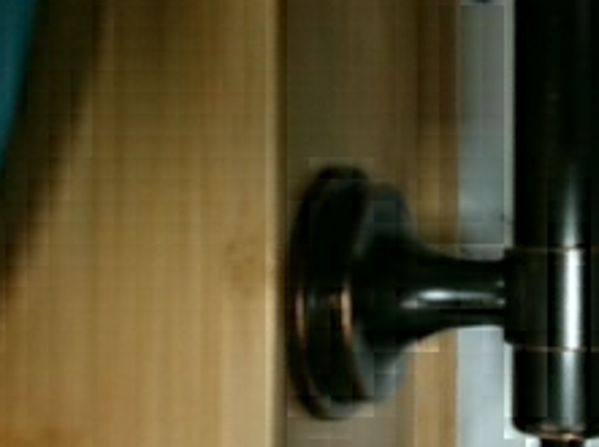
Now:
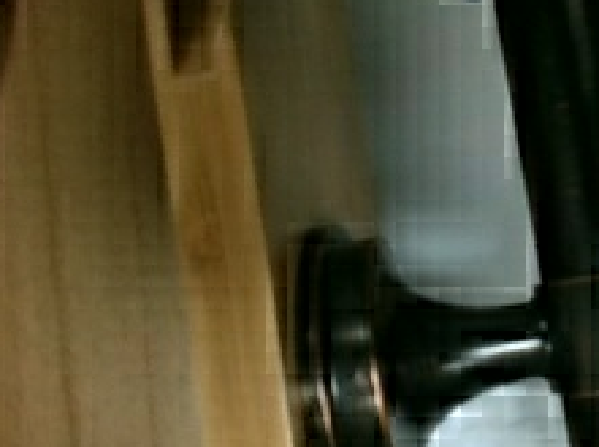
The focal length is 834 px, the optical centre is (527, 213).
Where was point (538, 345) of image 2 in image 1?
moved
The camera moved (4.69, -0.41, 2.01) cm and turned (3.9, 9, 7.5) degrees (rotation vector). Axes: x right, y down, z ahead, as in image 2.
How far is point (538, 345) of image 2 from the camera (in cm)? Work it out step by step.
Same point in image 1: it moved, so can't triangulate
Estimated depth ~ 15.1 cm
